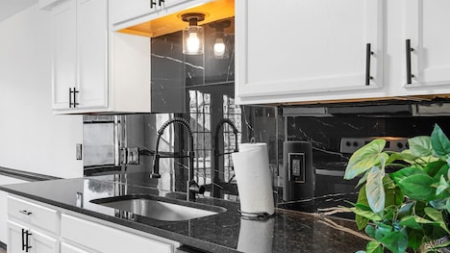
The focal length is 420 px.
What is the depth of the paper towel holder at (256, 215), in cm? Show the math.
Endpoints: (238, 213), (275, 215)
Physical size ≈ 15.5 cm
Apparent size = √((275 − 238)² + (215 − 213)²) = 37 px
Depth = focal length × physical size ÷ apparent size = 420 × 15.5 ÷ 37 = 175.9 cm
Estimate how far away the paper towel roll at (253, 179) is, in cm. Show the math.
Endpoints: (248, 143), (259, 215)
Physical size ≈ 30.7 cm
Apparent size = √((259 − 248)² + (215 − 143)²) = 73 px
Depth = focal length × physical size ÷ apparent size = 420 × 30.7 ÷ 73 = 176.6 cm
